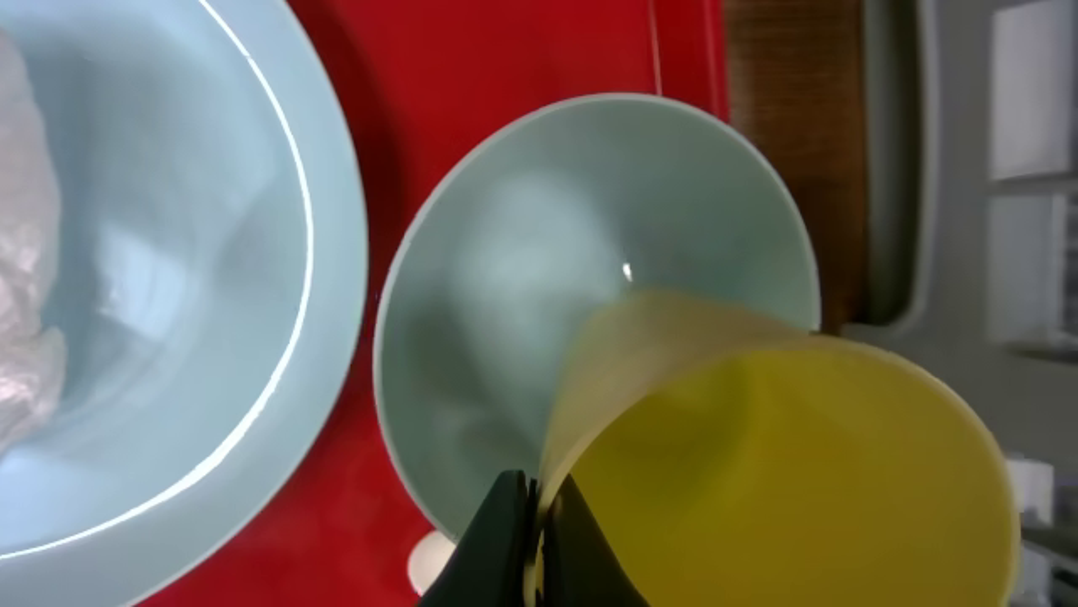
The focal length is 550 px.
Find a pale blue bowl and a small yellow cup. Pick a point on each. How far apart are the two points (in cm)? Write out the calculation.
Pale blue bowl: at (615, 196), depth ≈ 15.5 cm
Small yellow cup: at (787, 469), depth ≈ 12.5 cm
Gap across the image ≈ 7.7 cm
Depth gap = 15.5 − 12.5 = 3.0 cm
Distance = √(gap across the image² + depth gap²) = √(7.7² + 3.0²) = 8.3 cm
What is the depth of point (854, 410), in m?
0.110
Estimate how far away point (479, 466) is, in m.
0.145
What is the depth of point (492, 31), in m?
0.155
